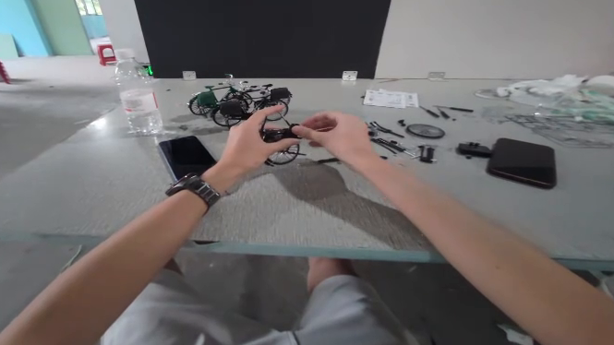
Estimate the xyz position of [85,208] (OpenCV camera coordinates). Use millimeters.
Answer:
(-297, 69, 363)

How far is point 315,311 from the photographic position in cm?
59.5

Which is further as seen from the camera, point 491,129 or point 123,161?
point 491,129

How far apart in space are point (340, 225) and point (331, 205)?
38 mm

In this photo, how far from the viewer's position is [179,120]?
605 mm

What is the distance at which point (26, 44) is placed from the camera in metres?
4.111

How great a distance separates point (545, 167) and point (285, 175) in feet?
1.319

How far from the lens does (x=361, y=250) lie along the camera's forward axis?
1.205 feet

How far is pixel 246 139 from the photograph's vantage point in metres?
0.385

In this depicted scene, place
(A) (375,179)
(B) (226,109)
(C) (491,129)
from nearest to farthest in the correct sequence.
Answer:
(A) (375,179) < (B) (226,109) < (C) (491,129)

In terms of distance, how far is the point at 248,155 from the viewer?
38.5 cm

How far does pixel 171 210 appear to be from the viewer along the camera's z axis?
31.1 cm

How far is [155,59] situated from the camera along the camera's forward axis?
0.840 metres

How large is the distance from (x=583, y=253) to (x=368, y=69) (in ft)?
2.595

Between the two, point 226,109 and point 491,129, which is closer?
point 226,109

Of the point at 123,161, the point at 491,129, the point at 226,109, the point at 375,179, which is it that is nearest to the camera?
the point at 375,179

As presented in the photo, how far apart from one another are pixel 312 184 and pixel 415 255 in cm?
15.5

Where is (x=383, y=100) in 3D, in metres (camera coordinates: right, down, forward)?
(0.205, -0.257, 0.786)

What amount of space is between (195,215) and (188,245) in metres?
0.046

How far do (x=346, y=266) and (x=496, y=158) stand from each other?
488 mm

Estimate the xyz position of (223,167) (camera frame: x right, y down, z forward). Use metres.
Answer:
(-0.109, -0.007, 0.371)

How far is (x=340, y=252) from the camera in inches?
14.37
